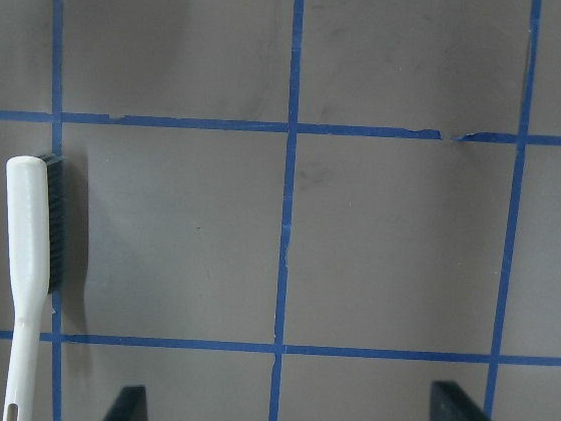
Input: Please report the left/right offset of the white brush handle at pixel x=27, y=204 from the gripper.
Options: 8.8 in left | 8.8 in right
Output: 8.8 in left
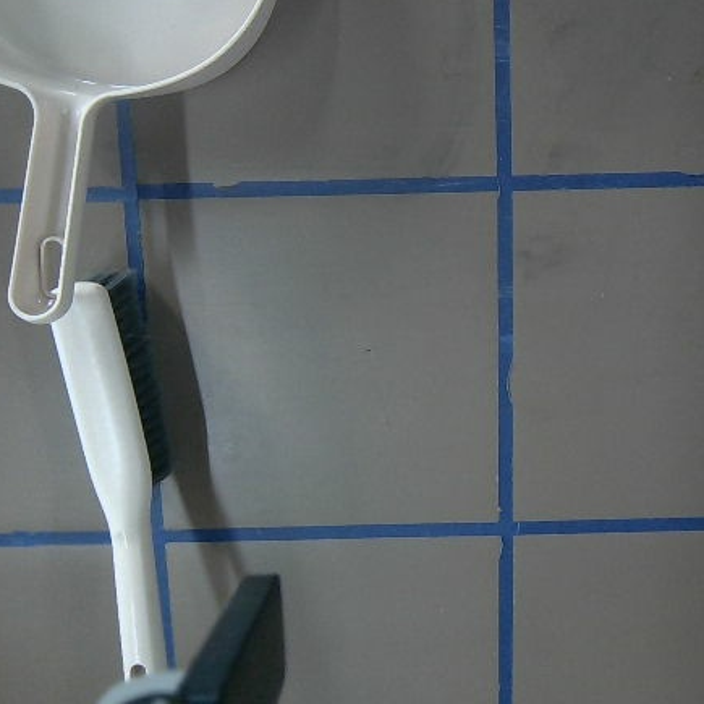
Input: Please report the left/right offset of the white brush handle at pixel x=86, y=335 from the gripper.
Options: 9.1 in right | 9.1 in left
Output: 9.1 in left
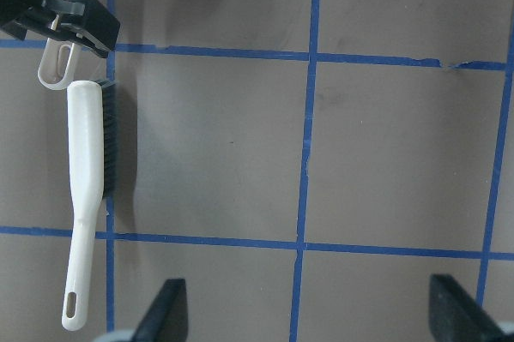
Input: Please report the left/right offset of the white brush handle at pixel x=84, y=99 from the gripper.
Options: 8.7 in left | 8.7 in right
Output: 8.7 in left
